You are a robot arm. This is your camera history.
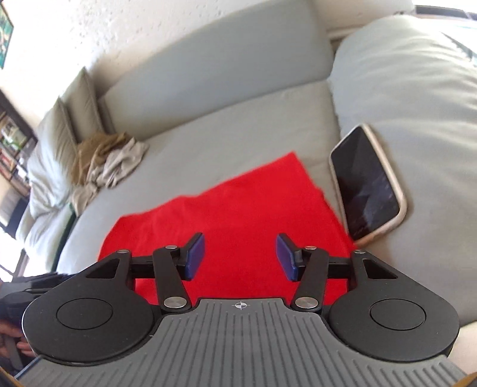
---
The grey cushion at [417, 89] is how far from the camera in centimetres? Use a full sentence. Along the camera's viewing axis, the grey cushion at [417, 89] is 21.2 cm out.
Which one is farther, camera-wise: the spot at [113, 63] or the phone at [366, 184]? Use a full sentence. Between the spot at [113, 63] and the phone at [366, 184], the one lying at greater depth is the spot at [113, 63].
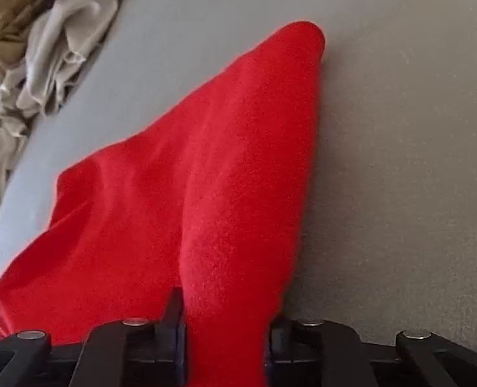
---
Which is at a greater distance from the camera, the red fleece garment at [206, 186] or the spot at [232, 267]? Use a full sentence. Seen from the camera, of the red fleece garment at [206, 186] and the spot at [232, 267] the further one is the red fleece garment at [206, 186].
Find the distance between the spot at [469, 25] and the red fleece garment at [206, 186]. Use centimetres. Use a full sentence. The segment joining the spot at [469, 25] and the red fleece garment at [206, 186] has a length of 10.1 cm.
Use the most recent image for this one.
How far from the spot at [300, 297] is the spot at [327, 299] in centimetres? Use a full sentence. Between the spot at [327, 299] and the spot at [300, 297], the distance is 1.1 cm.
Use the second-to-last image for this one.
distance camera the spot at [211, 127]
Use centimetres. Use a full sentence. The estimated depth of the spot at [211, 127] from the camera is 54.4 cm.
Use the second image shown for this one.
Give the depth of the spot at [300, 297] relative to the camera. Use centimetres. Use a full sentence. Seen from the camera, the spot at [300, 297] lies at a depth of 15.3 cm.
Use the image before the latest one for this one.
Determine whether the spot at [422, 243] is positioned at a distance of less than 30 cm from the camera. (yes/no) Yes
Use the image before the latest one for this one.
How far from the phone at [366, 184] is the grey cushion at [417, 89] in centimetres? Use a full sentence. From the grey cushion at [417, 89] to the phone at [366, 184] it is 16.4 cm.
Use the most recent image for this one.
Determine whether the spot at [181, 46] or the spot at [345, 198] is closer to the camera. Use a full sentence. Of the spot at [181, 46] and the spot at [345, 198], the one in front from the camera's view is the spot at [345, 198].
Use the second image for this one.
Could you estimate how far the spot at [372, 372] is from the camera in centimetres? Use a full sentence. The depth of the spot at [372, 372] is 7.7 cm.
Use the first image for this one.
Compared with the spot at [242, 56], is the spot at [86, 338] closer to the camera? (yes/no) Yes
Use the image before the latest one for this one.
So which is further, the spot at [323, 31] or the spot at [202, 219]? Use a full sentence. Of the spot at [323, 31] and the spot at [202, 219], the one with the larger depth is the spot at [323, 31].
